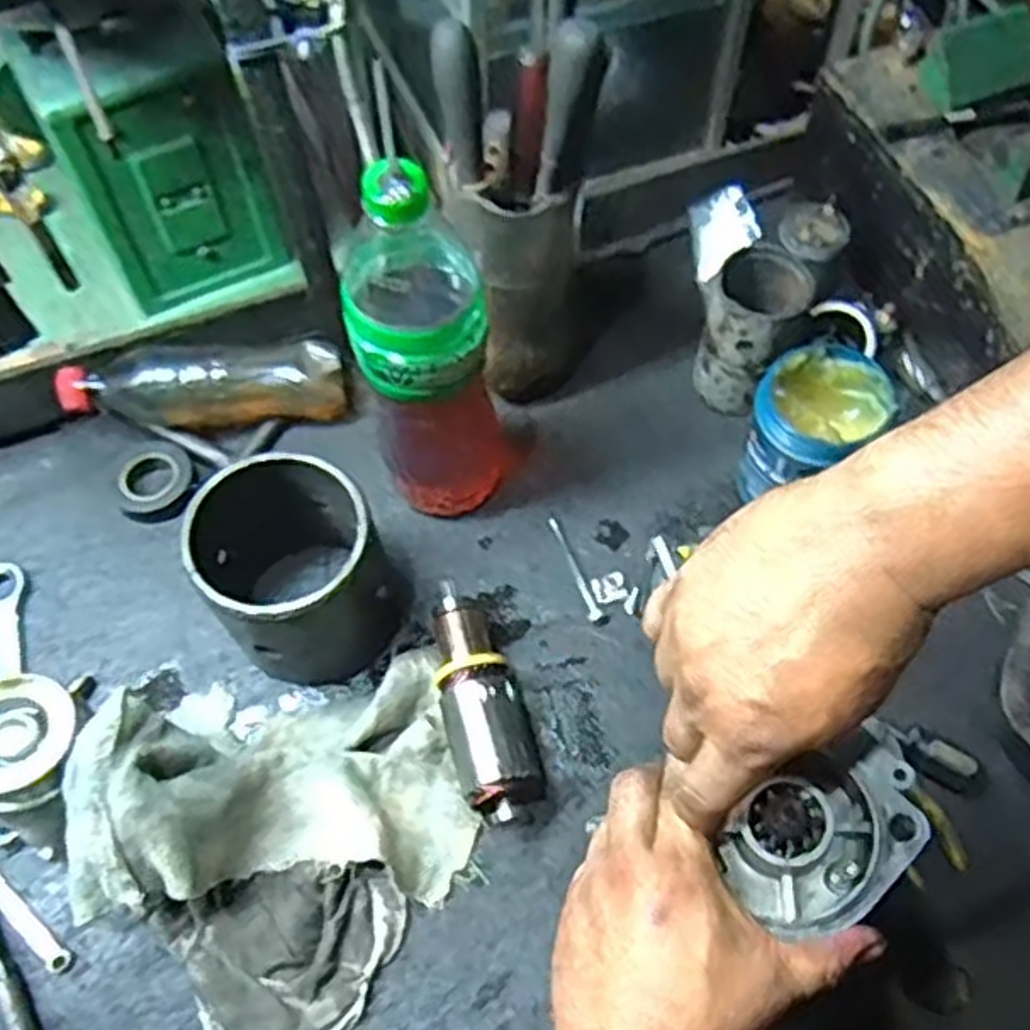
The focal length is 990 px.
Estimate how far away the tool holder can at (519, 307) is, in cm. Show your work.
Opposite edges: (510, 209), (521, 404)
Physical size ≈ 13.6 cm
Apparent size = √((521 − 510)² + (404 − 209)²) = 195 px
Distance = focal length × physical size ÷ apparent size = 990 × 13.6 ÷ 195 = 69.0 cm
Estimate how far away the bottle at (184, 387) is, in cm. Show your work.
Opposite edges: (55, 398), (348, 381)
Physical size ≈ 21.2 cm
Apparent size = √((348 − 55)² + (398 − 381)²) = 293 px
Distance = focal length × physical size ÷ apparent size = 990 × 21.2 ÷ 293 = 71.6 cm
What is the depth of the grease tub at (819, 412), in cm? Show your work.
Opposite edges: (739, 468), (896, 389)
Physical size ≈ 12.2 cm
Apparent size = √((896 − 739)² + (468 − 389)²) = 176 px
Distance = focal length × physical size ÷ apparent size = 990 × 12.2 ÷ 176 = 68.6 cm
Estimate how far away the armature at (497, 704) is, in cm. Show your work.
Opposite edges: (447, 584), (516, 823)
Physical size ≈ 15.8 cm
Apparent size = √((516 − 447)² + (823 − 584)²) = 249 px
Distance = focal length × physical size ÷ apparent size = 990 × 15.8 ÷ 249 = 62.8 cm
